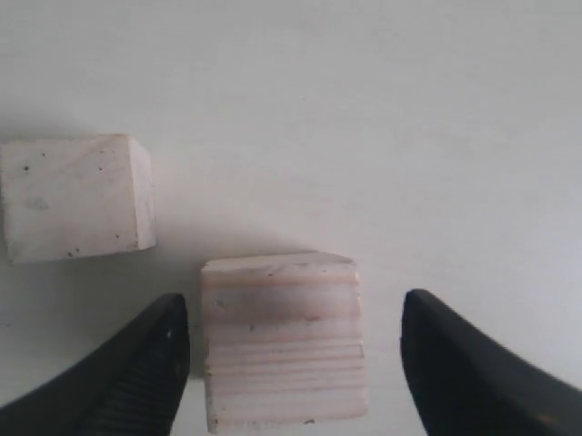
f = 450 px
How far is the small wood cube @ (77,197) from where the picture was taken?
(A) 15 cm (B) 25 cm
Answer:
(A) 15 cm
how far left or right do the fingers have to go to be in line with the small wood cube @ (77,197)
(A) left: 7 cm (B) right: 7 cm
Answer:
(A) left: 7 cm
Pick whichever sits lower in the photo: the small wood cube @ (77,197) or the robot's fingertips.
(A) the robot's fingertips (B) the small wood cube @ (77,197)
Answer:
(A) the robot's fingertips
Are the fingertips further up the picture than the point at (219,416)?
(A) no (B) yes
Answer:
(B) yes
